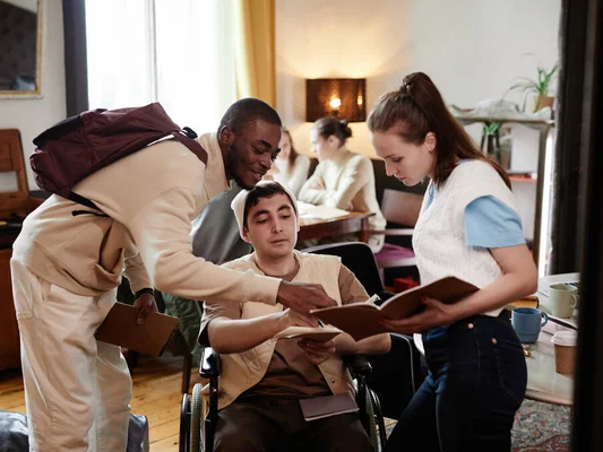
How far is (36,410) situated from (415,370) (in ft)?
4.19

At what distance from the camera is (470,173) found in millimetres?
1699

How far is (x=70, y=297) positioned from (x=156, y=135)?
55 centimetres

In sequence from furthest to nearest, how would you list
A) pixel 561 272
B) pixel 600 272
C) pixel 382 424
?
pixel 561 272, pixel 382 424, pixel 600 272

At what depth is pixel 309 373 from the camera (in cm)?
225

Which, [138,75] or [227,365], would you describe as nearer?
[227,365]

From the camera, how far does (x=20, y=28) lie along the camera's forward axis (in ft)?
13.8

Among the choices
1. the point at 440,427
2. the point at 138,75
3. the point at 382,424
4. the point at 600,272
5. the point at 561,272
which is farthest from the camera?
the point at 138,75

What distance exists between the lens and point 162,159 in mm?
1899

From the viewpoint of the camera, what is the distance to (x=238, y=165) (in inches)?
80.9

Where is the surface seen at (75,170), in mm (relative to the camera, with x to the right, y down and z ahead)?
(-593, -147, 1978)

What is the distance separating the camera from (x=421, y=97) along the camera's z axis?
1761 millimetres

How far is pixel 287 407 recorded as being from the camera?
2183mm

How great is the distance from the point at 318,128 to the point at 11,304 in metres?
2.32

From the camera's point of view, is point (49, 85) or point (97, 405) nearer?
point (97, 405)

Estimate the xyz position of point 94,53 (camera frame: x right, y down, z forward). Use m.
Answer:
(-1.32, -1.10, 4.81)

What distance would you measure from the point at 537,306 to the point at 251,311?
95 centimetres

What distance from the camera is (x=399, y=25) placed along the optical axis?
596cm

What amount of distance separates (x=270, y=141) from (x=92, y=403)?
3.09 ft

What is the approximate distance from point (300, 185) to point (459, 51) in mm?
1520

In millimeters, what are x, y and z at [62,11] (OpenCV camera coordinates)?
(-1415, -1271, 4467)

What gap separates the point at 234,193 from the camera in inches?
140

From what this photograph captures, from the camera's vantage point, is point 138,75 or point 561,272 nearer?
point 561,272
